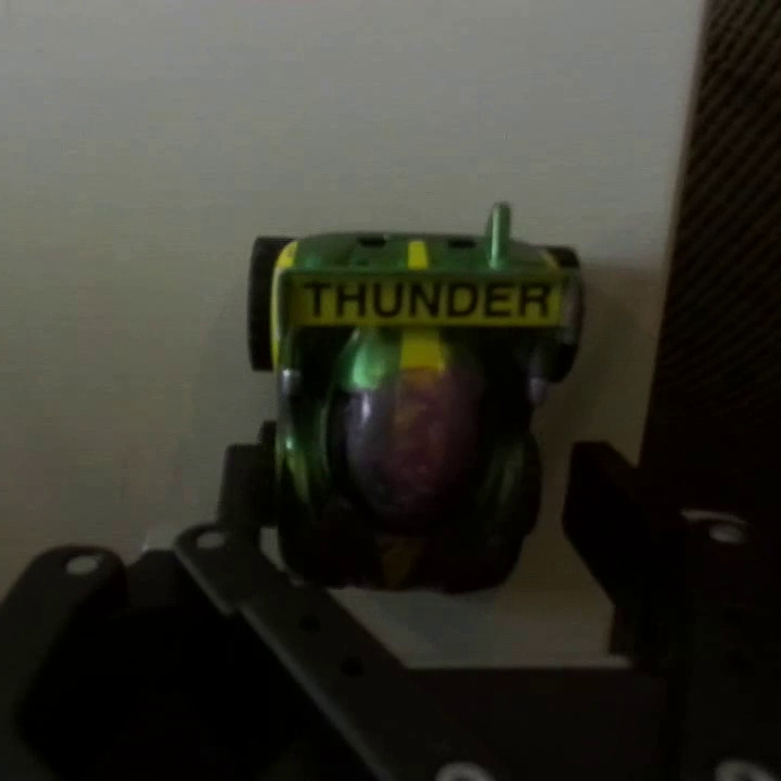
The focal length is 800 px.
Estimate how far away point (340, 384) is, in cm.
13.6
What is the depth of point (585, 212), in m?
0.169
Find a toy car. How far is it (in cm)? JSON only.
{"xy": [415, 327], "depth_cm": 13.3}
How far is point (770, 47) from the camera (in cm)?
23.3
